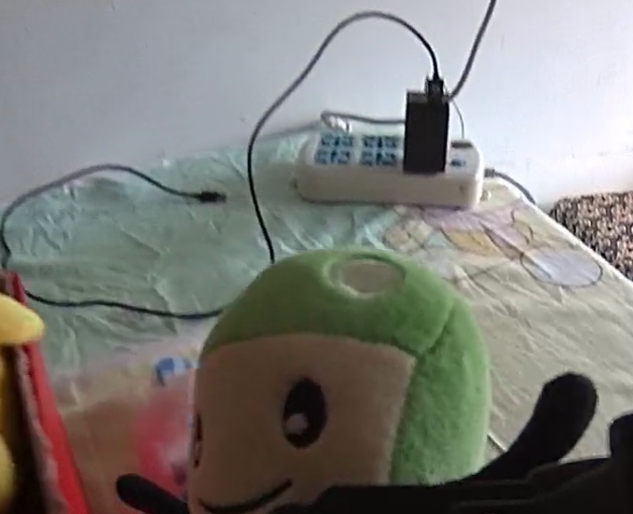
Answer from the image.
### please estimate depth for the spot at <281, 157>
707 mm.

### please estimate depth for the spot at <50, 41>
611 mm.

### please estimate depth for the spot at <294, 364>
129 mm.

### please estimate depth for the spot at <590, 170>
944 mm.

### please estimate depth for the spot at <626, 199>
918 mm.

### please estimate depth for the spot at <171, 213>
616 mm.

